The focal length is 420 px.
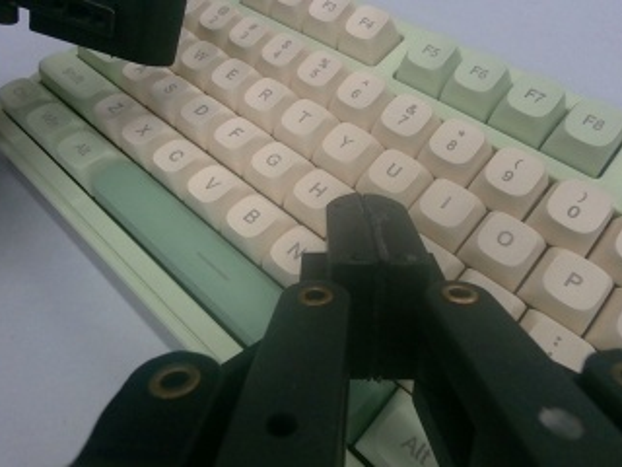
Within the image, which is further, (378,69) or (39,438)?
(378,69)

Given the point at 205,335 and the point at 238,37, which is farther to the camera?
the point at 238,37

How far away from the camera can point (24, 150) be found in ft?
0.54

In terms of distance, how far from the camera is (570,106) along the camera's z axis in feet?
0.42

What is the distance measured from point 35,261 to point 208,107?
0.09 metres

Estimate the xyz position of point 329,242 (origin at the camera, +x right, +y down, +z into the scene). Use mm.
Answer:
(4, 2, 85)

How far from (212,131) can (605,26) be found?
194 millimetres

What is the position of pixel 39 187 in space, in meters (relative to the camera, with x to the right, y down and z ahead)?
(-0.098, -0.017, 0.157)

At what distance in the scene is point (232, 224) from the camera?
0.13m

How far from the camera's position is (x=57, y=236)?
0.17 meters

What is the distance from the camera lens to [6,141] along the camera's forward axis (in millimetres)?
170

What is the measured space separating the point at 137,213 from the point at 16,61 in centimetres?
16.2

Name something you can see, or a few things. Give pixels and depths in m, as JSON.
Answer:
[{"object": "keyboard", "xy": [465, 127], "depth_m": 0.127}]

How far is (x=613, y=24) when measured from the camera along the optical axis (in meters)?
0.20

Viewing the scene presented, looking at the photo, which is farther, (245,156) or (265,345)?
(245,156)

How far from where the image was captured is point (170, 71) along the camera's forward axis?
16.8 centimetres

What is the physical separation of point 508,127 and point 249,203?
0.09 metres

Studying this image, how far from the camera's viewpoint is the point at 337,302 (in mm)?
70
